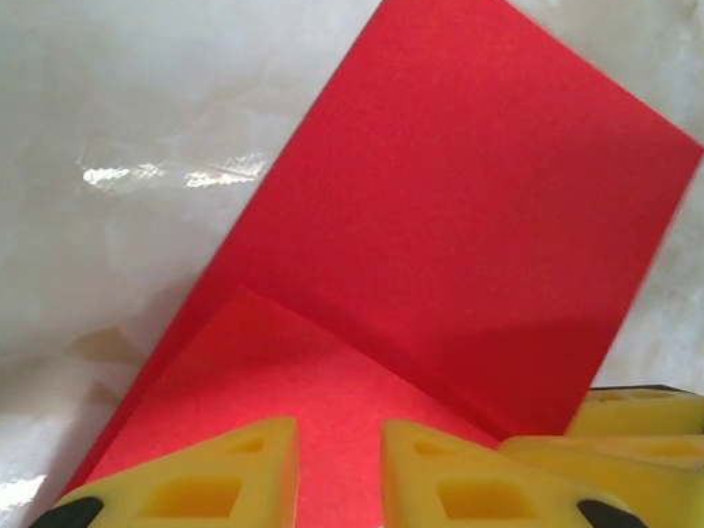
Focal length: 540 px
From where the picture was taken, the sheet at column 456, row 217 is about 154 millimetres away.
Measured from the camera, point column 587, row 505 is 65 millimetres away.
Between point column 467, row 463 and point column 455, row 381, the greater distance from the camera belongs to point column 455, row 381.
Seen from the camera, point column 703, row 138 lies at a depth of 228 millimetres.
